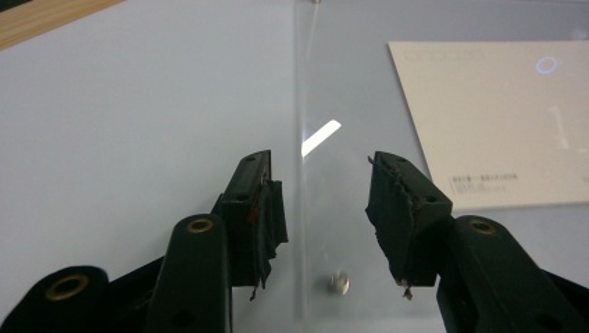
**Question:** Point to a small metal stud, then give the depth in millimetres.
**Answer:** (338,283), 143 mm

